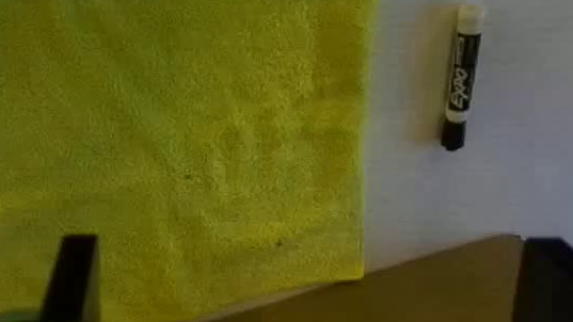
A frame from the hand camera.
what is the distance from camera to the marker near (463,76) minus the distance to the towel near (170,76)
[1] 1.1 cm [2] 2.2 cm [3] 4.5 cm [4] 9.3 cm
[4] 9.3 cm
Say whether the spot at pixel (45,157) sits closer to the lens than the spot at pixel (521,1) does.
[1] Yes [2] No
[1] Yes
Who is nearer to the camera, the spot at pixel (393,264) or the spot at pixel (225,119)?
[1] the spot at pixel (393,264) [2] the spot at pixel (225,119)
[2] the spot at pixel (225,119)
Taking depth into account, what's the distance between the towel near (170,76) and the marker near (463,76)?
[1] 23.4 cm [2] 55.4 cm [3] 36.0 cm
[1] 23.4 cm
Estimate the distance between the camera and the spot at pixel (433,260).
[1] 16.6 cm [2] 34.8 cm [3] 72.6 cm
[3] 72.6 cm
